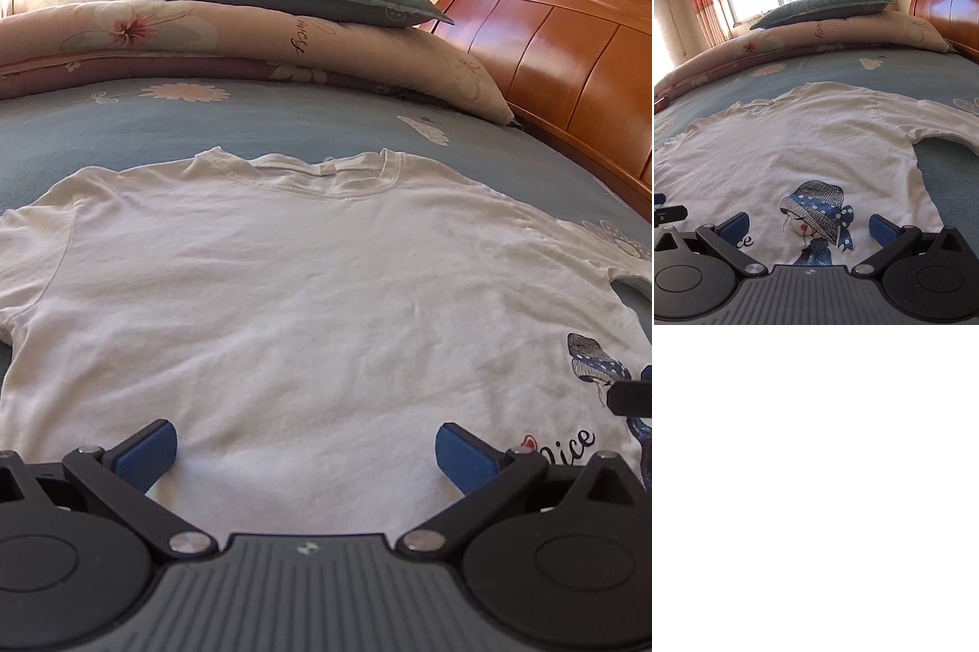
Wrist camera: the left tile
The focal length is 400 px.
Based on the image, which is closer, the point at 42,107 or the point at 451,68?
the point at 42,107

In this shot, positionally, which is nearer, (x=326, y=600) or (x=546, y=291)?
(x=326, y=600)

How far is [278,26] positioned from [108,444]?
0.795 meters

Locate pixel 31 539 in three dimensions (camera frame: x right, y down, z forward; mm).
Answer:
(-51, 37, 47)

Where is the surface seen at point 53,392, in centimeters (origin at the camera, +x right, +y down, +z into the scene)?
(-11.2, 2.7, 13.5)

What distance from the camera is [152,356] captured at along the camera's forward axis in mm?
167

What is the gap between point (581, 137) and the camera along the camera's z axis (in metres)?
0.774

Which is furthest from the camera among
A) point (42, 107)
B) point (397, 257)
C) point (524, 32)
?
point (524, 32)

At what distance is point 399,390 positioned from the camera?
0.182m

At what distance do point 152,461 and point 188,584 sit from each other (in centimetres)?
7.7

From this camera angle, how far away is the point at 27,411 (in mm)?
124

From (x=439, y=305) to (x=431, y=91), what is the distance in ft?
2.599

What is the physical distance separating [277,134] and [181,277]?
0.283m

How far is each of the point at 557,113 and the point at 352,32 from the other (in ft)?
1.942

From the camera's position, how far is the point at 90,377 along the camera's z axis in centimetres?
14.8

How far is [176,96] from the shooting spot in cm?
51.0

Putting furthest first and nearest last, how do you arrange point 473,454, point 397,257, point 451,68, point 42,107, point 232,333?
1. point 451,68
2. point 42,107
3. point 397,257
4. point 232,333
5. point 473,454

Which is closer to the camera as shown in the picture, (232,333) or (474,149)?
(232,333)

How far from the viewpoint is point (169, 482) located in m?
0.128

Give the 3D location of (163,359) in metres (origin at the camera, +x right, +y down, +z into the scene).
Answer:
(-0.073, 0.015, 0.167)

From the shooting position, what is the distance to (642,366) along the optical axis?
0.241 m

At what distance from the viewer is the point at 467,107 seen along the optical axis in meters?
0.829
